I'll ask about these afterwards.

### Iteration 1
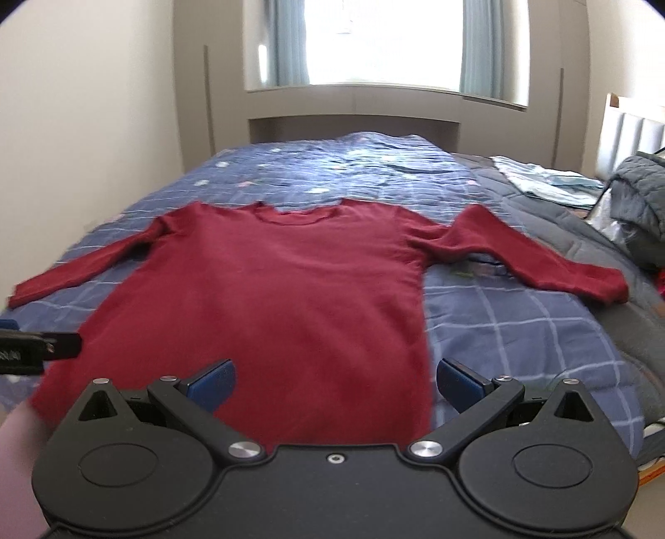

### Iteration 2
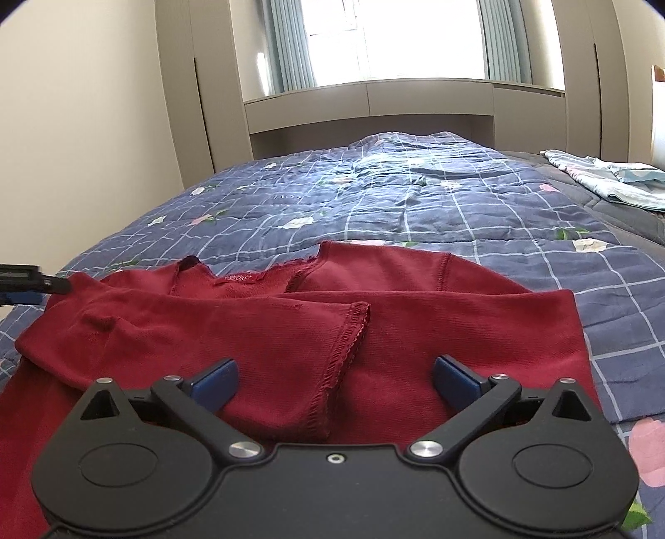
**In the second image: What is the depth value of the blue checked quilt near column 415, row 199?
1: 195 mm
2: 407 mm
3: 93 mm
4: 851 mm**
2: 407 mm

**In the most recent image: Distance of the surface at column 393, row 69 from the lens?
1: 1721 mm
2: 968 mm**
1: 1721 mm


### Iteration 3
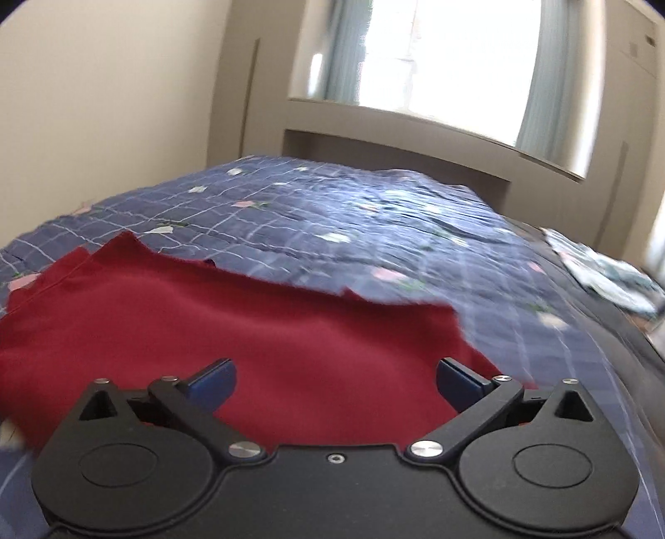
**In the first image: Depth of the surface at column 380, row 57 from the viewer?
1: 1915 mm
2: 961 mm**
1: 1915 mm

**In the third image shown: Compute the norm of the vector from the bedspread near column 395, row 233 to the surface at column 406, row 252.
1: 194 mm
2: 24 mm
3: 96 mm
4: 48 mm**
3: 96 mm


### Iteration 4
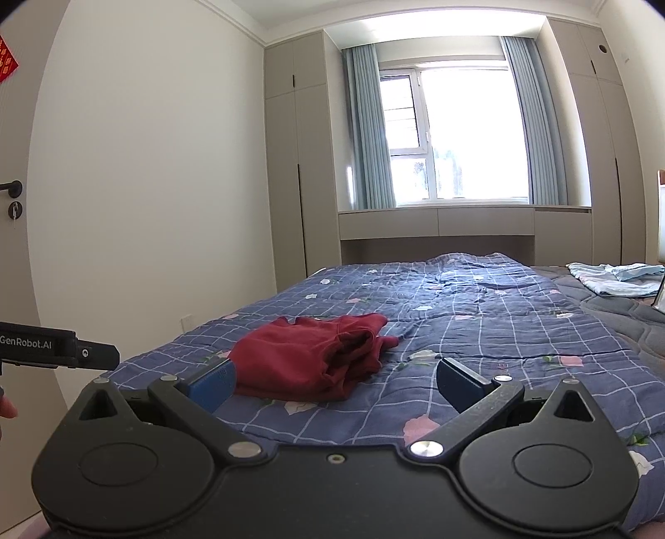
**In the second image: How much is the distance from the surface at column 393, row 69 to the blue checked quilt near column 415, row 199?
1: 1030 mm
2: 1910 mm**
2: 1910 mm

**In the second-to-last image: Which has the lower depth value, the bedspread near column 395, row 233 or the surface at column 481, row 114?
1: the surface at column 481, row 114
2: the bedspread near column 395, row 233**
2: the bedspread near column 395, row 233

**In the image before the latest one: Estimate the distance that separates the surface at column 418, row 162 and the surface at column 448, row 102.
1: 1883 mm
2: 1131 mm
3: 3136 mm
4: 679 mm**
4: 679 mm

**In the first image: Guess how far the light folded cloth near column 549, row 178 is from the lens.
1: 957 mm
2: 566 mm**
1: 957 mm

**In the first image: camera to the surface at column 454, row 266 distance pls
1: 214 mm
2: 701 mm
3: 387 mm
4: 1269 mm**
3: 387 mm

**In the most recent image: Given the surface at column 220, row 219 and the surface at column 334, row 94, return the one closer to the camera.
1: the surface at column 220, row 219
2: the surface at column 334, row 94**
1: the surface at column 220, row 219

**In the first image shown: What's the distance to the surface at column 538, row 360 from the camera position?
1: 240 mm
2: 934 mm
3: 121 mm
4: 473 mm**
1: 240 mm

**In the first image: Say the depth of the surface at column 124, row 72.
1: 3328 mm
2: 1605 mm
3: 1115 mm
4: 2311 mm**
3: 1115 mm

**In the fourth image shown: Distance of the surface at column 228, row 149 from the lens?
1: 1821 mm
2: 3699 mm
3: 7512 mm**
1: 1821 mm

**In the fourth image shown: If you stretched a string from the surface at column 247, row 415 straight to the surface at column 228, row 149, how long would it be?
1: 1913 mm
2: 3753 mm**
1: 1913 mm

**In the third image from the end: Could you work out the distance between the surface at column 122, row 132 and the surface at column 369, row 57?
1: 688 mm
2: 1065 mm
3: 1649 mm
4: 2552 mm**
3: 1649 mm

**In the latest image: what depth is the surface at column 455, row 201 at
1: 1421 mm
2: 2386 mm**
2: 2386 mm

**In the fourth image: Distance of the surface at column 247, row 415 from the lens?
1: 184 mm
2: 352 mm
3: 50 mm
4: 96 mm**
2: 352 mm

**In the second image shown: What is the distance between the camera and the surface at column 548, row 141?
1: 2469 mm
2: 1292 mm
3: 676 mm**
2: 1292 mm

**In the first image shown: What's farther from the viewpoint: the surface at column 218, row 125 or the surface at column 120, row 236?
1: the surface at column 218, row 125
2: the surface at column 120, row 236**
1: the surface at column 218, row 125

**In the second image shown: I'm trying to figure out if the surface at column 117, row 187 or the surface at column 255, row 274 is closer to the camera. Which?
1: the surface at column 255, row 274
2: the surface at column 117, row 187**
1: the surface at column 255, row 274

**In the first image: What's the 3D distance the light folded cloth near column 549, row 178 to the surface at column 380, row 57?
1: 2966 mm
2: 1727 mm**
2: 1727 mm

